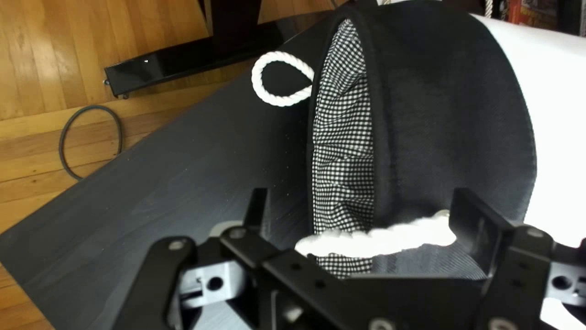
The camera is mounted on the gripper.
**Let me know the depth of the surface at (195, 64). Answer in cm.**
Around 84.2 centimeters.

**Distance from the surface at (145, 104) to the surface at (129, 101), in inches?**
roughly 1.7 inches

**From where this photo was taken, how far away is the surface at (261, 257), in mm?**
Estimated at 97 millimeters.

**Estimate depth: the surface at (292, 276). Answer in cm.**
8.7 centimeters.

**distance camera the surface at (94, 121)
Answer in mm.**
904 millimeters from the camera.

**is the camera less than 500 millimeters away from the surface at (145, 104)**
nope

